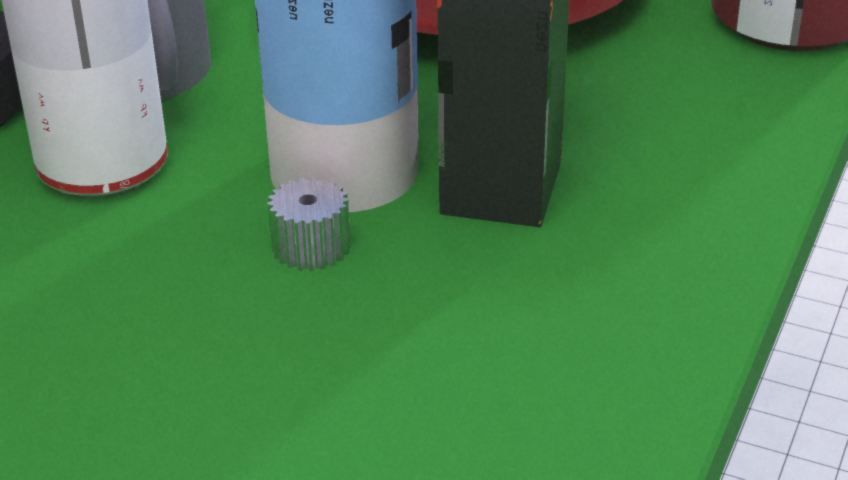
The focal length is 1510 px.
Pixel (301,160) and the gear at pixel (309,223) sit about 4cm from each other.
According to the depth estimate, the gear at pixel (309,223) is 54cm from the camera.
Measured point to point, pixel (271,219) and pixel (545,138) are 10cm apart.
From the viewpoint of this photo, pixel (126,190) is 60cm away.
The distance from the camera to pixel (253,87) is 66cm.
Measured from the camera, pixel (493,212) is 58cm away.
